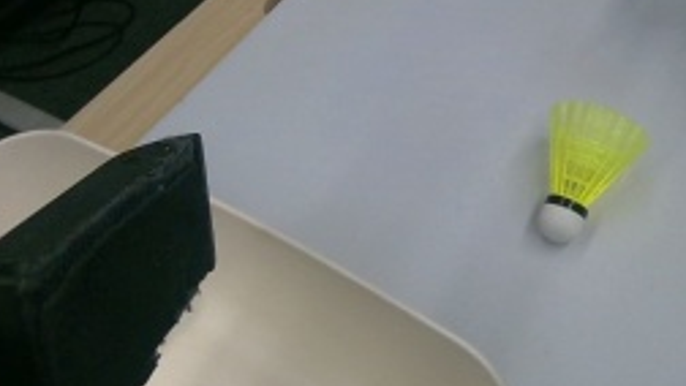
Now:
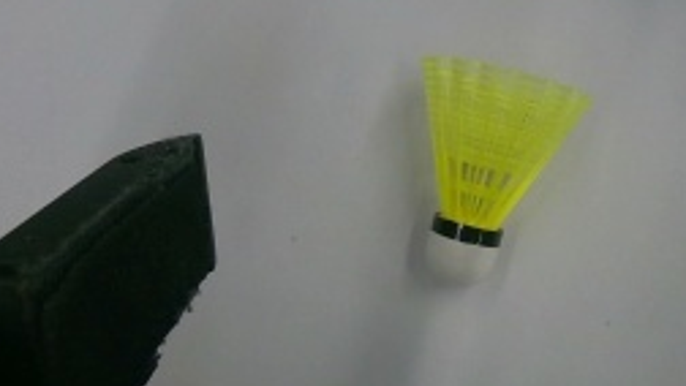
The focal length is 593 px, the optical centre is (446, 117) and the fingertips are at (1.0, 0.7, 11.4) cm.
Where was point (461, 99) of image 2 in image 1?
[571, 122]
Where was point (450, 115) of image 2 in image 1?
[563, 133]
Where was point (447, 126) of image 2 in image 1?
[560, 139]
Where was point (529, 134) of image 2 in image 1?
[609, 147]
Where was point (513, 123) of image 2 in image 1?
[600, 139]
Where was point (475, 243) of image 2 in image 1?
[570, 209]
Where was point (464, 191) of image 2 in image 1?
[566, 178]
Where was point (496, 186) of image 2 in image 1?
[587, 177]
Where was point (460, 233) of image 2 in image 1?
[562, 202]
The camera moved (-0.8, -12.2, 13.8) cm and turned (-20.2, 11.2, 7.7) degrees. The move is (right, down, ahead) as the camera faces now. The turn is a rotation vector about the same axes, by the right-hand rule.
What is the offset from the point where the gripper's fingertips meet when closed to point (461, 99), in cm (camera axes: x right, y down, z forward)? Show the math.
In image 1: (571, 122)
Lens distortion: small
Without the rotation = (571, 122) rotated by (20.2, -11.2, -7.7) degrees = (442, -103)
Shift in y = -103 - 99 = -202 px
Pixels from centre = -103 - 117 = -220 px
Depth = (focal length * move down - pixels from centre * move ahead) / shift = (593 * (-12.2) - (-220) * 13.8) / (-202) = (-7234.6 - (-3036)) / (-202) = -4198.6 / (-202) = 20.8 cm
Right of the camera = (x - centre x) * depth / focal length = (461 - 446) * 20.8 / 593 = 0.5 cm
Down from the camera = (y - centre y) * depth / focal length = (99 - 117) * 20.8 / 593 = -0.6 cm
Offset = (right, down, depth) - fingertips = (0.5, -0.6, 20.8) - (1.0, 0.7, 11.4) = (-0.5, -1.3, 9.4) cm
Would the fingertips close on that exact spot? no
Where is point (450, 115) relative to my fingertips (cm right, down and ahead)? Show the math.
In image 1: (563, 133)
Lens distortion: small
Without the rotation = (563, 133) rotated by (20.2, -11.2, -7.7) degrees = (435, -90)
Shift in y = -90 - 115 = -205 px
Pixels from centre = -90 - 117 = -207 px
Depth = (focal length * move down - pixels from centre * move ahead) / shift = (593 * (-12.2) - (-207) * 13.8) / (-205) = (-7234.6 - (-2856.6)) / (-205) = -4378 / (-205) = 21.4 cm
Right of the camera = (x - centre x) * depth / focal length = (450 - 446) * 21.4 / 593 = 0.1 cm
Down from the camera = (y - centre y) * depth / focal length = (115 - 117) * 21.4 / 593 = -0.1 cm
Offset = (right, down, depth) - fingertips = (0.1, -0.1, 21.4) - (1.0, 0.7, 11.4) = (-0.9, -0.8, 10.0) cm
Would the fingertips close on that exact spot? no
